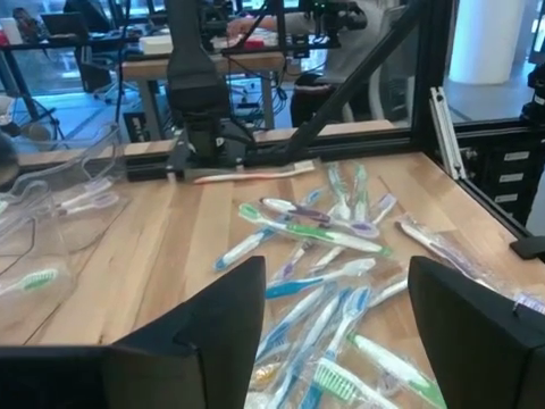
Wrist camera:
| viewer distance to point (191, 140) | 592 mm |
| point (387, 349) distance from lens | 276 mm |
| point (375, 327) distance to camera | 299 mm |
